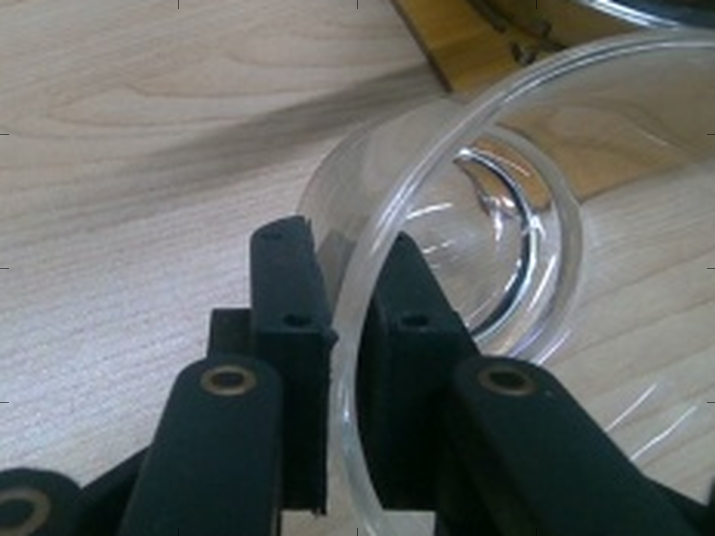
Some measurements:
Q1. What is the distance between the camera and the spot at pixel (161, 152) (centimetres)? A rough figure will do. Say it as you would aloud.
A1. Seventeen centimetres

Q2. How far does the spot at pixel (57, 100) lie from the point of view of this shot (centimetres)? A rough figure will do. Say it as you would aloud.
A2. Seventeen centimetres

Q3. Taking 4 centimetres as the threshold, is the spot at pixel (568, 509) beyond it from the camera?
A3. Yes

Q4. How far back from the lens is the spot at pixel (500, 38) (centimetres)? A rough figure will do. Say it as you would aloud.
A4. Twenty centimetres

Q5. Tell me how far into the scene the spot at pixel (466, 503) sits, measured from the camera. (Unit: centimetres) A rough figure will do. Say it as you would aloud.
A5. Eight centimetres

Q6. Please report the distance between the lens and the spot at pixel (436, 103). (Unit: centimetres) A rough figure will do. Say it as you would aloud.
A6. Nineteen centimetres

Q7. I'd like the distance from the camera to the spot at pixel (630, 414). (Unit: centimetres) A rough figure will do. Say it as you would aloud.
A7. Eighteen centimetres

